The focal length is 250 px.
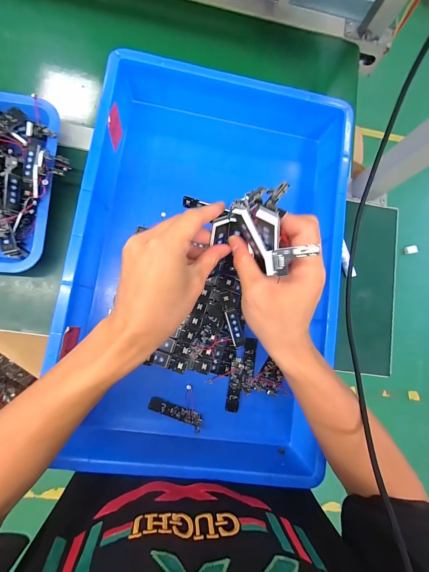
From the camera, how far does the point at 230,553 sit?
0.20 meters

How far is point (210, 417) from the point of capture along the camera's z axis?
1.224 feet

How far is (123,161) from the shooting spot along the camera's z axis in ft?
1.30

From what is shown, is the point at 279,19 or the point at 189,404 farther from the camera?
the point at 279,19

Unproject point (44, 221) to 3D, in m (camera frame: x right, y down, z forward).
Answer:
(-0.242, -0.092, 0.354)

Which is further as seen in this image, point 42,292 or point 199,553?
point 42,292

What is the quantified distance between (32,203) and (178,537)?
1.335ft

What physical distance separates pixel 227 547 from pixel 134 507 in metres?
0.09

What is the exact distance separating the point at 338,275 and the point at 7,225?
17.96 inches

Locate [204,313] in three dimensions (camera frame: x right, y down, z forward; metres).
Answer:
(-0.013, 0.038, 0.341)

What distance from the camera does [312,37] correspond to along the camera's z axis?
1.723ft

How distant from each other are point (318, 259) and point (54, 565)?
324mm

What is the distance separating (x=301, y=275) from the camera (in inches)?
7.69

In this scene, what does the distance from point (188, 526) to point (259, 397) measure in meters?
0.19

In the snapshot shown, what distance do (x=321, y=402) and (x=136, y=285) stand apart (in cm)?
21.1

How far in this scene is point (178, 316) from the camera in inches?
7.83

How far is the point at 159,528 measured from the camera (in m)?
0.21

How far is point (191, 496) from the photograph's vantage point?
258 millimetres

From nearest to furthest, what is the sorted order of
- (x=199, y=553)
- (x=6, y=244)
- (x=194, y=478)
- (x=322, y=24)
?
(x=199, y=553), (x=194, y=478), (x=6, y=244), (x=322, y=24)

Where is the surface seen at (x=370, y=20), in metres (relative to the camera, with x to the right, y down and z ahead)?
(0.298, -0.507, 0.476)

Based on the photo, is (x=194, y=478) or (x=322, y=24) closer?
(x=194, y=478)

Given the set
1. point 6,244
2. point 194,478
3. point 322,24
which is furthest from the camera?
point 322,24

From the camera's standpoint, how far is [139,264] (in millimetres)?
180
